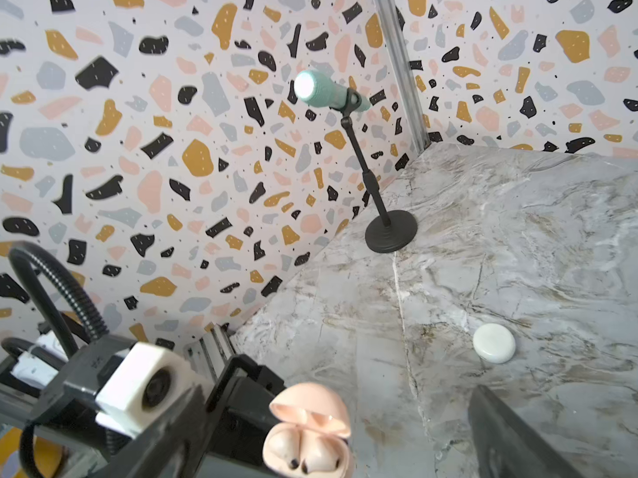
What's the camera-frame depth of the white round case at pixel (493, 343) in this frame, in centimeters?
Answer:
37.1 cm
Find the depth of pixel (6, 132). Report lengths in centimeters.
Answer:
46.3 cm
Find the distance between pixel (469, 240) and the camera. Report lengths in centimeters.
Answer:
52.6 cm
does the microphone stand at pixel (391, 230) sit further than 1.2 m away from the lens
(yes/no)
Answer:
no
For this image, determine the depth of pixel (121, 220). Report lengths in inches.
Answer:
22.2 in
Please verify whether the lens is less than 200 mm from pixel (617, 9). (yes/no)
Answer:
no
